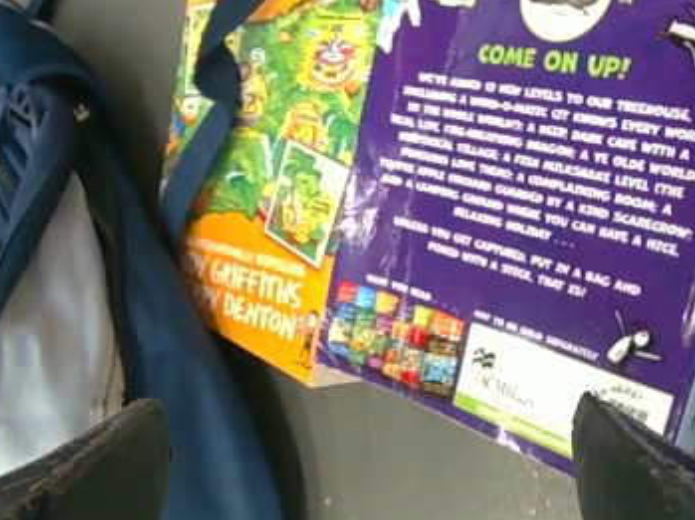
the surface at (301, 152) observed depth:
30 cm.
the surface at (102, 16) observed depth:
46 cm.
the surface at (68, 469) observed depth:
11 cm.
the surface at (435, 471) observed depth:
28 cm.
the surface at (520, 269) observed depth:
23 cm.
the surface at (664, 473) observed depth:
10 cm.
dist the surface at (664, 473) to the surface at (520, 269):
13 cm.
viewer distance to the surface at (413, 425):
29 cm.
